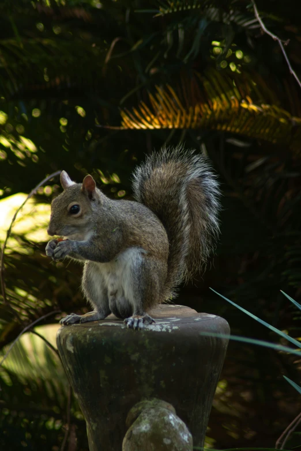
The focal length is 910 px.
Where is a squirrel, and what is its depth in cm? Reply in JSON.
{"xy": [137, 234], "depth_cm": 110.1}
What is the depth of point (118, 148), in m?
1.537
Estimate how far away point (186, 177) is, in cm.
119.4
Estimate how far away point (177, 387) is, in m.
1.020
